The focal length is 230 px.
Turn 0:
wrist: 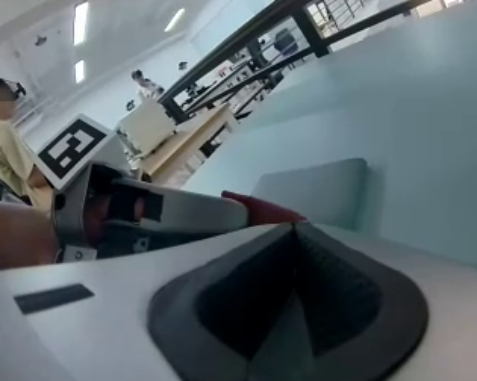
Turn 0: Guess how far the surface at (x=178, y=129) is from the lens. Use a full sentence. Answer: The camera's distance to the surface at (x=178, y=129) comes out to 1475 millimeters.
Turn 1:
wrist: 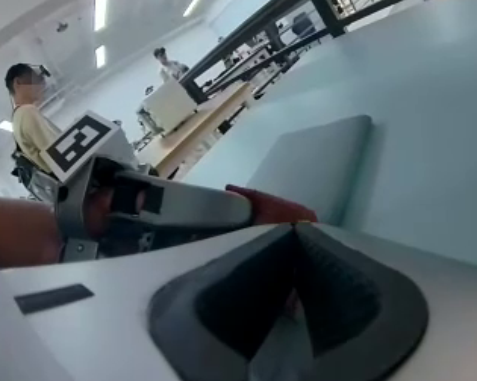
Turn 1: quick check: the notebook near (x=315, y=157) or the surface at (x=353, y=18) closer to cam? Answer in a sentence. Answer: Between the notebook near (x=315, y=157) and the surface at (x=353, y=18), the one that comes first in depth is the notebook near (x=315, y=157).
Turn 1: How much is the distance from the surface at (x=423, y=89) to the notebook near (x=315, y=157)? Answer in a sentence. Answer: The Euclidean distance from the surface at (x=423, y=89) to the notebook near (x=315, y=157) measures 157 millimeters.
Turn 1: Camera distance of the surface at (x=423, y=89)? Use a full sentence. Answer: The camera's distance to the surface at (x=423, y=89) comes out to 191 millimeters.
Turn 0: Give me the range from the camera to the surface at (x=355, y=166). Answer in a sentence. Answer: From where the picture was taken, the surface at (x=355, y=166) is about 214 millimeters away.
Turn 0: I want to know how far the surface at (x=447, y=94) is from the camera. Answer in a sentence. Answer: The surface at (x=447, y=94) lies at roughly 178 millimeters from the camera.
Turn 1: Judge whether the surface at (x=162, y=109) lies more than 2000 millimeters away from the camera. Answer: no
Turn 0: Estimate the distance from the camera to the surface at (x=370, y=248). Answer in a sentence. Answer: The distance from the camera to the surface at (x=370, y=248) is 84 millimeters.
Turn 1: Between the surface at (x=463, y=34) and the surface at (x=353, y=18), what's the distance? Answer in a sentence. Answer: distance from the surface at (x=463, y=34) to the surface at (x=353, y=18) is roughly 567 millimeters
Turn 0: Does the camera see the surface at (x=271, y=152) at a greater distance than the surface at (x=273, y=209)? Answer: yes
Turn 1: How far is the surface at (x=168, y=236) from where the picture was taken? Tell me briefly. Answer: The depth of the surface at (x=168, y=236) is 178 millimeters.
